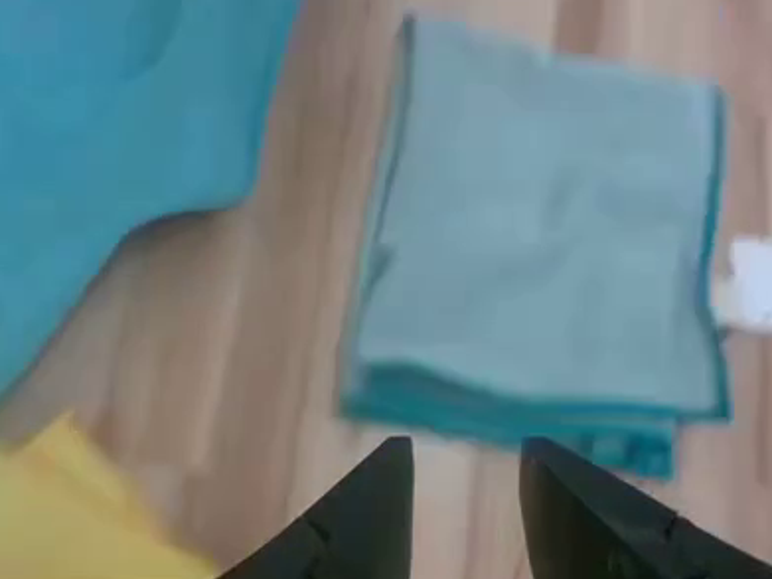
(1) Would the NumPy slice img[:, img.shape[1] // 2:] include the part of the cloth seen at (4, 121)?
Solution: no
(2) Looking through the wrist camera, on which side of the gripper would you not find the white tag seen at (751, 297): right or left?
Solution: left
